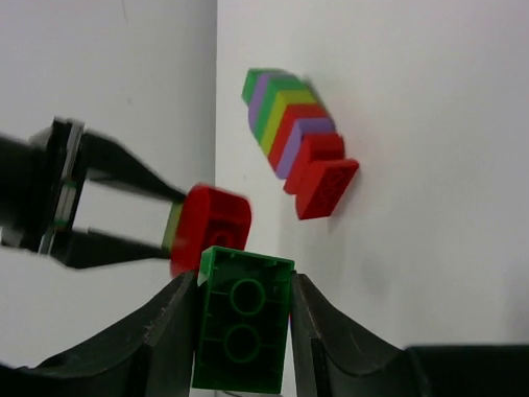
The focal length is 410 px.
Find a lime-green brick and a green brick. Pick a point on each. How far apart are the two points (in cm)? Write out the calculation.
Lime-green brick: pixel (255, 71), depth ~ 38.7 cm
Green brick: pixel (245, 287), depth ~ 13.6 cm
Offset across the image ~ 16.8 cm
Depth offset = 38.7 - 13.6 = 25.1 cm
Distance = sqrt(offset across the image**2 + depth offset**2) = sqrt(16.8**2 + 25.1**2) = 30.2 cm
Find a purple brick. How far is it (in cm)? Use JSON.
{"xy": [306, 125], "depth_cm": 33.2}
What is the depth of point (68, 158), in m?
0.235
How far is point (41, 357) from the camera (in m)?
0.718
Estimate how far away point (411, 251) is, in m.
0.267
